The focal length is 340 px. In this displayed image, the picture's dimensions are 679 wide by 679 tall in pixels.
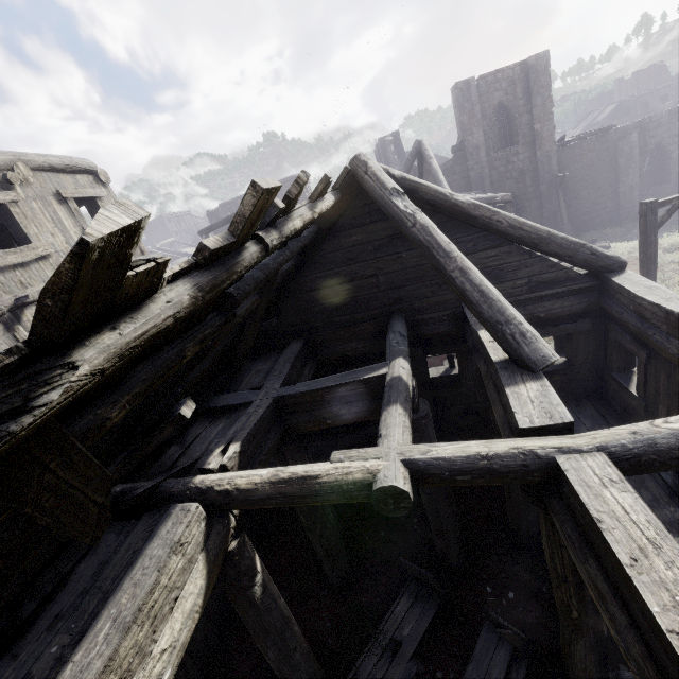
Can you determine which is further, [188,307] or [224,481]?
[224,481]

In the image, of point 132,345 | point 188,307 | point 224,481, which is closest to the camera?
point 132,345

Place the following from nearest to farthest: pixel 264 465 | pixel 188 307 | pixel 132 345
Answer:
1. pixel 132 345
2. pixel 188 307
3. pixel 264 465

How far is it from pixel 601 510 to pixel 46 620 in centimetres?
482

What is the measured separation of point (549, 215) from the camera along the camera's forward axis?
25484 mm

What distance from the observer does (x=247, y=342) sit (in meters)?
5.61

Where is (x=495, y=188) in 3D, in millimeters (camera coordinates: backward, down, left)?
(-25141, -11195, -11588)

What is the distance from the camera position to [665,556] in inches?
85.6

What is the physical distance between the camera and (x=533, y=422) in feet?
11.6

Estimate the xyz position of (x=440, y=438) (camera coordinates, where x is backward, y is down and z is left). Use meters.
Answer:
(-8.94, 2.61, -2.67)

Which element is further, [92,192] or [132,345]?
[92,192]

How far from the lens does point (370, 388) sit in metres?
5.36

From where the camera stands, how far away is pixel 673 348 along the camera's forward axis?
491cm

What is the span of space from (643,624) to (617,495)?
0.80 metres

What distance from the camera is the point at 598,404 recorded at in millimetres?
7680

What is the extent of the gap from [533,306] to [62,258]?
10870 millimetres

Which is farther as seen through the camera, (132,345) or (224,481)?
(224,481)

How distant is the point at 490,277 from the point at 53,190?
1058cm

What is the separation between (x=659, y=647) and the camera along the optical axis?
195 cm

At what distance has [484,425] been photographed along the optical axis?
28.9ft

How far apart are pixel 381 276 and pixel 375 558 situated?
21.4ft

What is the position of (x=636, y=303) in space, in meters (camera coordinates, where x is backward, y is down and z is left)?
(-5.61, -0.59, -4.90)

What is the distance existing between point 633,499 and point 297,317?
6522mm
